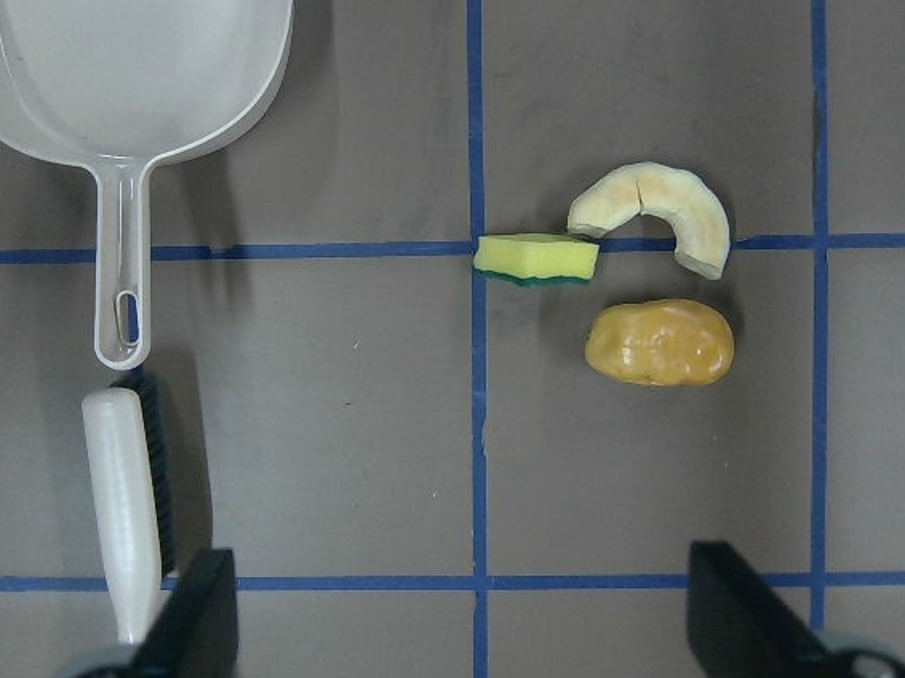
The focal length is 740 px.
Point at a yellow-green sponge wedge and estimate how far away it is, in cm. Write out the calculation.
Pixel: (536, 258)
Opposite edges: (474, 258), (597, 258)
Span in the image = 597 − 474 = 123 px
Real span ≈ 8.2 cm
Depth = focal length × real span / span in the image = 740 × 8.2 / 123 = 49.3 cm
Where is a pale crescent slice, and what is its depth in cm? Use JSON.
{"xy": [659, 210], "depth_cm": 49.7}
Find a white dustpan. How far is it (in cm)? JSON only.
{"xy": [130, 55], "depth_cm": 52.3}
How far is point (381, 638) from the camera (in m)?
0.535
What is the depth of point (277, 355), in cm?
53.0
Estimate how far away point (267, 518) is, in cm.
53.4
